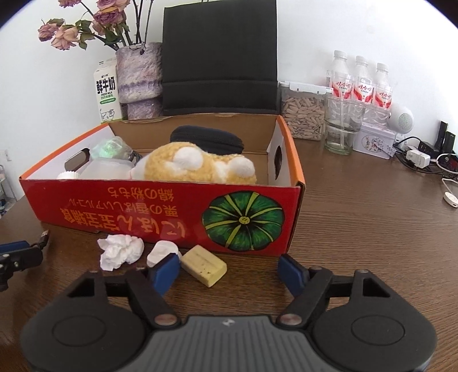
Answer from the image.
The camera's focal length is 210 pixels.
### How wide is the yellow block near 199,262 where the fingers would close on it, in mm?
23mm.

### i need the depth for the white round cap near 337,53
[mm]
344mm.

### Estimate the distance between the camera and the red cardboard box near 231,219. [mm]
148mm.

